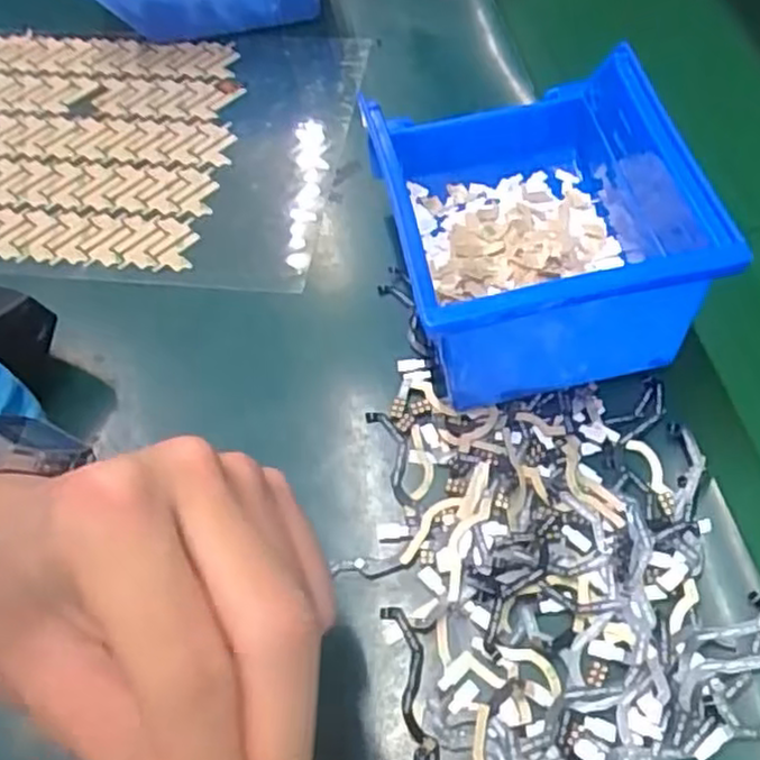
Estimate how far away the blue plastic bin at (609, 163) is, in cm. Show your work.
Edge pixels: (412, 300), (737, 227)
Actual size ≈ 13.2 cm
Size in the image = √((737 − 412)² + (300 − 227)²) = 333 px
Focal length ≈ 790 px
Depth = focal length × actual size / size in the image = 790 × 13.2 / 333 = 31.3 cm
